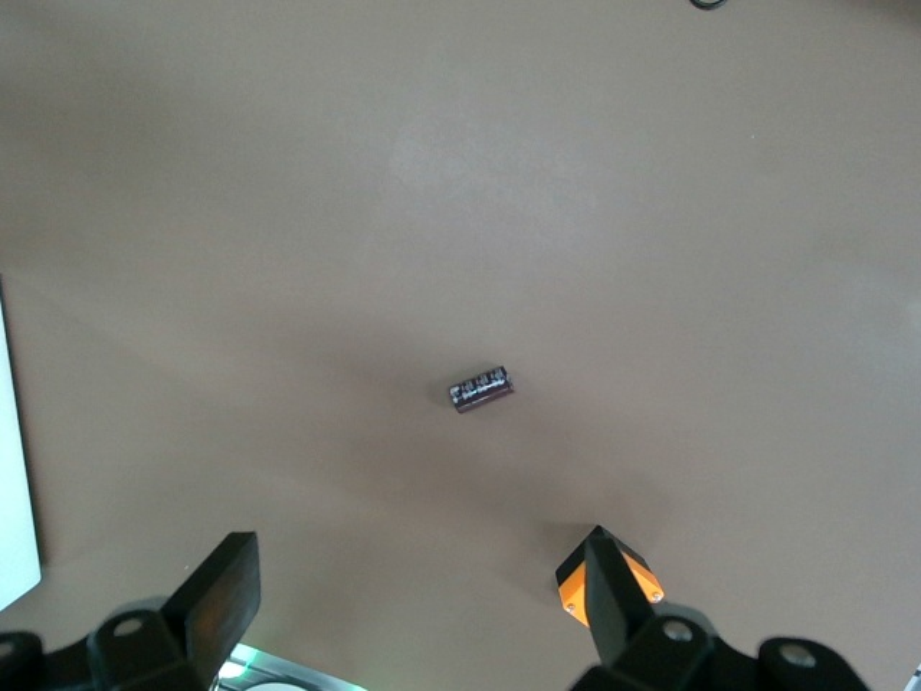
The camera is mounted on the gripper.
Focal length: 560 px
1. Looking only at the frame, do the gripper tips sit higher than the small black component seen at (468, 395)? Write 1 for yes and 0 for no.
0.
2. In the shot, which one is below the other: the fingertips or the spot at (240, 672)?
The spot at (240, 672).
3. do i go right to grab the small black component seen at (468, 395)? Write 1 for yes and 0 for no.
1
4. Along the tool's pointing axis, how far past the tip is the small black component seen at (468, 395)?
Approx. 40.2 cm.
